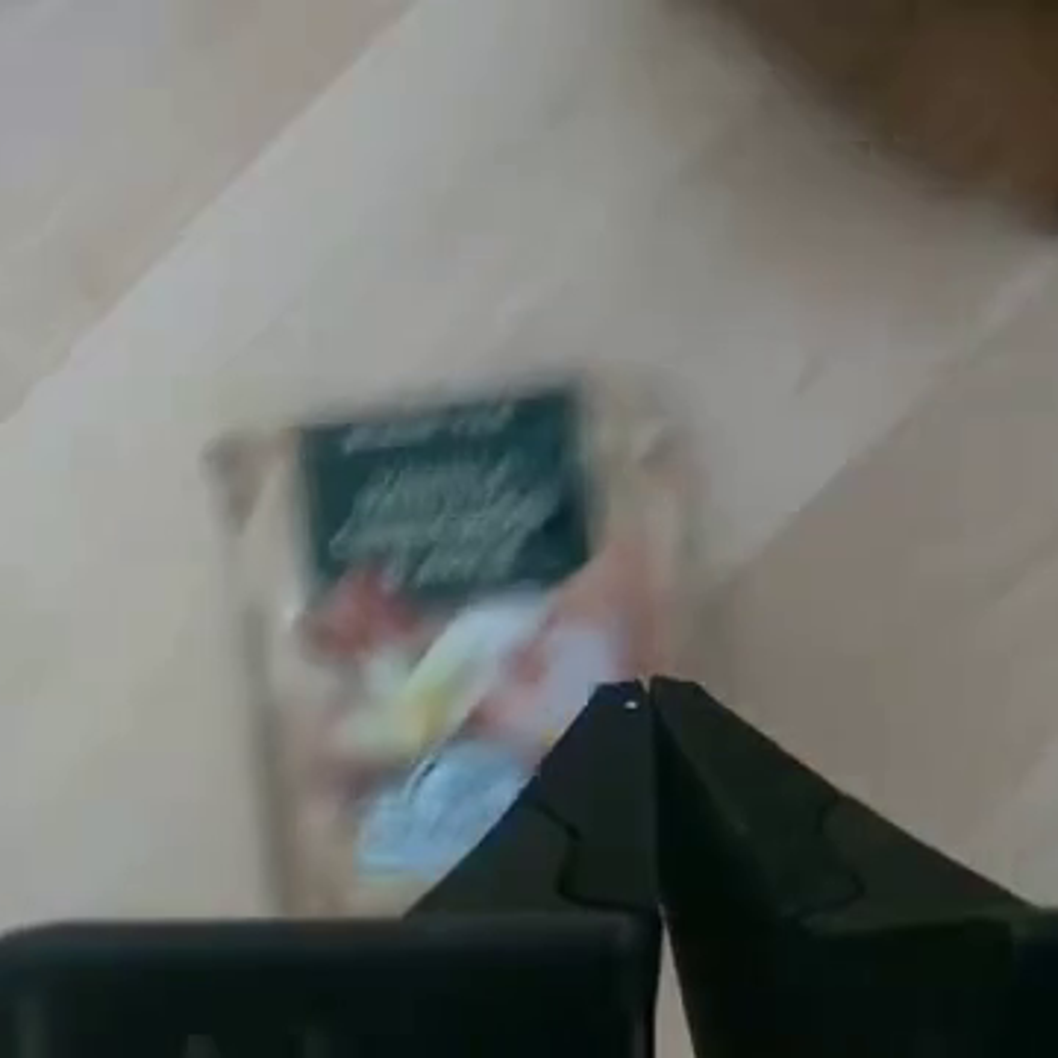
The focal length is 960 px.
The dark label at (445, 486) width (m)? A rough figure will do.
0.03 metres

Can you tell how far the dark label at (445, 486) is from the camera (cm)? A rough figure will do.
13 centimetres

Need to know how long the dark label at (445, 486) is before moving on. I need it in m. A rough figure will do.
0.04 metres

